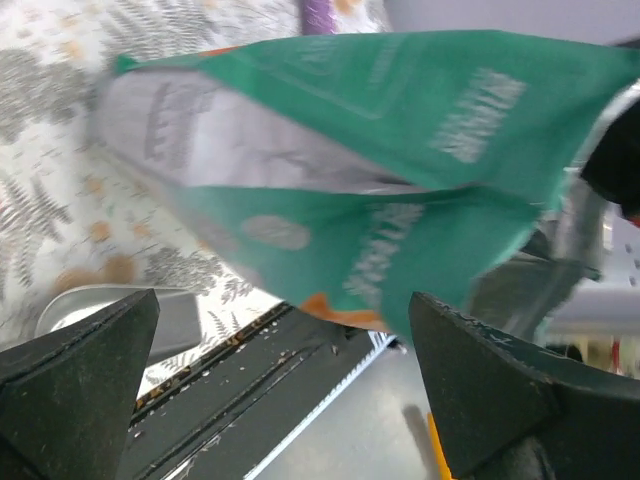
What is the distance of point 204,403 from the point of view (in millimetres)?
425

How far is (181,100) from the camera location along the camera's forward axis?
26.9 cm

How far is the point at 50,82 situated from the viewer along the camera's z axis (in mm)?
369

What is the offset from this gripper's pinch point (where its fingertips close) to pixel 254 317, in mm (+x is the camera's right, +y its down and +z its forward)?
(-61, 67, 334)

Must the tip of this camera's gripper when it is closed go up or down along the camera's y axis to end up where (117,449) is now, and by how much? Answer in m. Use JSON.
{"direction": "down", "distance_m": 0.036}

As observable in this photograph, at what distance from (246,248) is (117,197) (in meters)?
0.215

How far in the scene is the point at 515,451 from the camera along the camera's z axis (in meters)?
0.082

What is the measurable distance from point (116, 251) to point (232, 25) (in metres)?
0.314

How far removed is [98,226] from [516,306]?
34.9 centimetres

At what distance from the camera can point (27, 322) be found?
0.332 meters

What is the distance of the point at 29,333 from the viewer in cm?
33.2

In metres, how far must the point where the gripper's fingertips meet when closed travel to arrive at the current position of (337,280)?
0.070

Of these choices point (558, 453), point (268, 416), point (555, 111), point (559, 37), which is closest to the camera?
point (558, 453)

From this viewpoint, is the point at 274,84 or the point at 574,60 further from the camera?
the point at 274,84

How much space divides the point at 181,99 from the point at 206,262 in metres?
0.217

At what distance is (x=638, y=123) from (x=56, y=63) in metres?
0.433

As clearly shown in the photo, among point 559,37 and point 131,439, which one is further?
point 559,37

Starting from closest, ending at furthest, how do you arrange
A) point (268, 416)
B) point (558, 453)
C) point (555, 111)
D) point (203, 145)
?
point (558, 453) < point (555, 111) < point (203, 145) < point (268, 416)

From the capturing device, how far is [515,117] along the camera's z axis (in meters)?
0.181

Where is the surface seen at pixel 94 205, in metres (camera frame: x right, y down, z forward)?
(-0.208, -0.032, 0.381)

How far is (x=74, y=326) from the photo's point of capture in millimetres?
101

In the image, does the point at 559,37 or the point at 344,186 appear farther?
the point at 559,37

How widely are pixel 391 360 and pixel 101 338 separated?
571 millimetres

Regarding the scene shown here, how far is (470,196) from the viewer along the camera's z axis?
18.1cm

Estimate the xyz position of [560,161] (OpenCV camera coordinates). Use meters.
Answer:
(0.089, -0.029, 0.167)

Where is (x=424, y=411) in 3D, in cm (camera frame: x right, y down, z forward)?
(15.7, 26.1, 66.2)

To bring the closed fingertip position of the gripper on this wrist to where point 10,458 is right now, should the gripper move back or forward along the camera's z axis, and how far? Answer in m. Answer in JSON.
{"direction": "back", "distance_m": 0.082}
